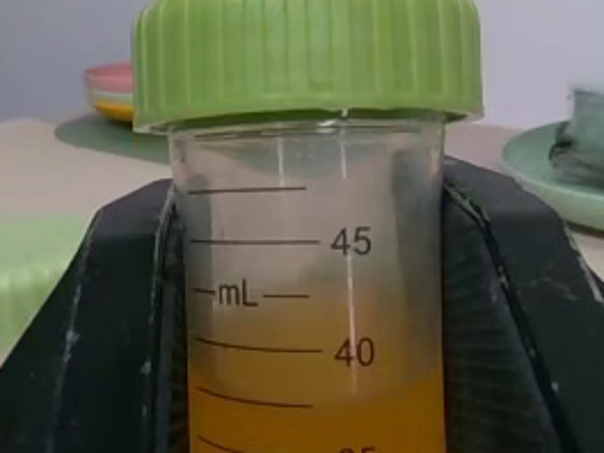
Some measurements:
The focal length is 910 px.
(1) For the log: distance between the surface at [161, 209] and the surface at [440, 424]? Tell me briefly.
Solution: Approximately 0.033 m.
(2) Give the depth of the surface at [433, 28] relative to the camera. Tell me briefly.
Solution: About 0.082 m from the camera.
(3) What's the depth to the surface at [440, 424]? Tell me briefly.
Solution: Around 0.090 m.
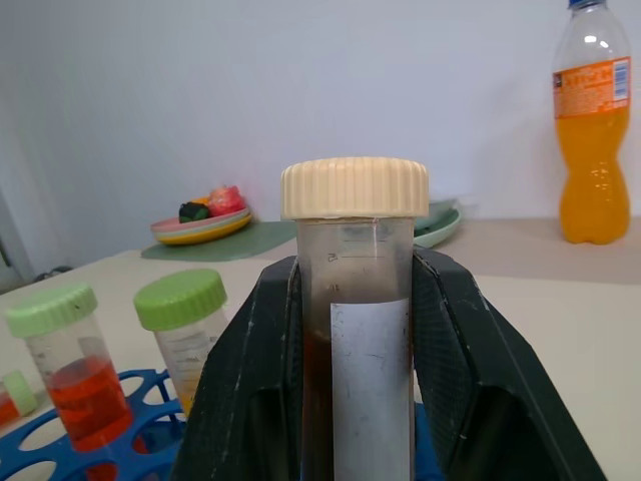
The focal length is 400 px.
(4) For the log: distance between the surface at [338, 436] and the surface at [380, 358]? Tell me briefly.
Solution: Approximately 0.020 m.
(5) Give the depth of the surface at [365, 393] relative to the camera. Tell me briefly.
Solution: About 0.082 m from the camera.
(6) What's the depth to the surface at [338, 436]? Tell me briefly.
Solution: Around 0.085 m.
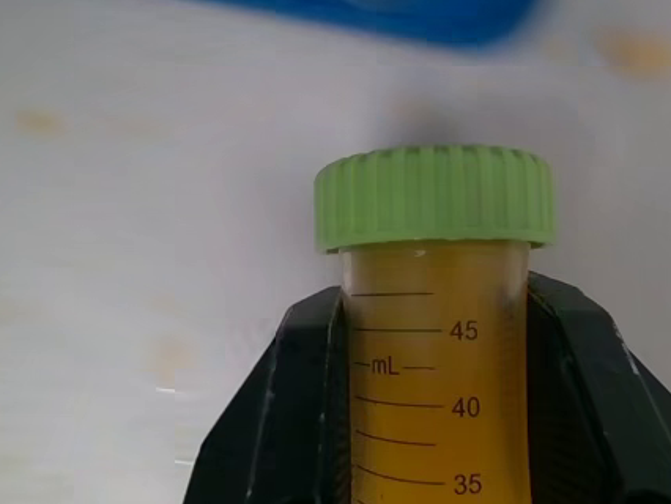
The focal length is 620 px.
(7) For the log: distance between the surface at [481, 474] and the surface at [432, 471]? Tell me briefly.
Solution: Approximately 0.006 m.
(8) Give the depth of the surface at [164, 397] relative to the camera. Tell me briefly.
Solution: About 0.128 m from the camera.
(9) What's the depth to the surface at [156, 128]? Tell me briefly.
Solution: Around 0.133 m.
